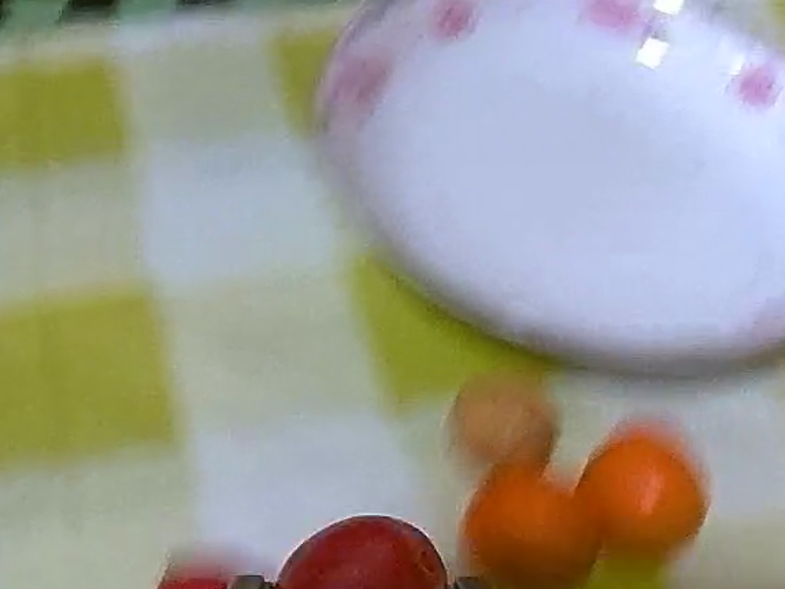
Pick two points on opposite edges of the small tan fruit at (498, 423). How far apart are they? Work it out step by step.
Real span ≈ 2.8 cm
Edges: (452, 434), (557, 411)
Span in the image = √((557 - 452)² + (434 - 411)²) = 107 px
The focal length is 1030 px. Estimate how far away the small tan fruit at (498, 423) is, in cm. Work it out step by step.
Depth = focal length · real span / span in the image = 1030 · 2.8 / 107 = 27.0 cm
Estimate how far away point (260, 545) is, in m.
0.254
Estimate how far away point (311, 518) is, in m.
0.261
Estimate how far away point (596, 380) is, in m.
0.295
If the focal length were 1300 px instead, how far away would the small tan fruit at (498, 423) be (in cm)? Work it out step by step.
Depth = focal length · real span / span in the image = 1300 · 2.8 / 107 = 34.0 cm
